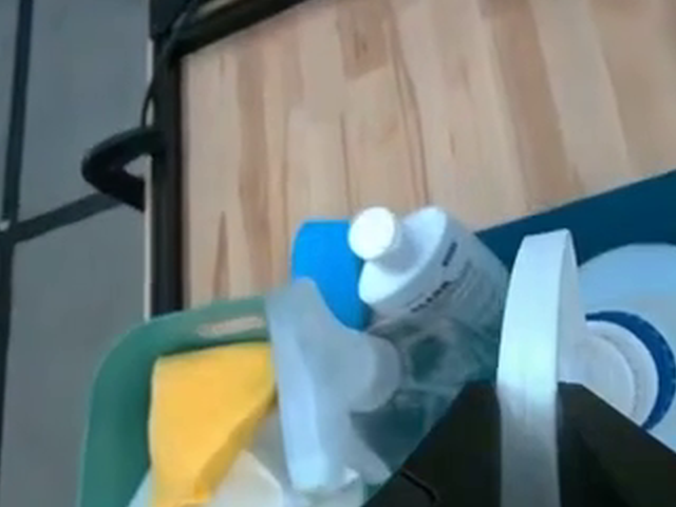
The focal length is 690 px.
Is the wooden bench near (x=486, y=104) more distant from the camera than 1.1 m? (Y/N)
N
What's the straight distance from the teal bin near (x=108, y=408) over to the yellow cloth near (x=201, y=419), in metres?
roughly 0.065 m
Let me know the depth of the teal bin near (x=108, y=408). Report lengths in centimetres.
roughly 49.5 cm
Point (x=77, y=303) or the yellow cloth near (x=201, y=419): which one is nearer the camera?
the yellow cloth near (x=201, y=419)
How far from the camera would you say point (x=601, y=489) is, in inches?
roughly 2.7 in
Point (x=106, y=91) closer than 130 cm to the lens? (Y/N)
N
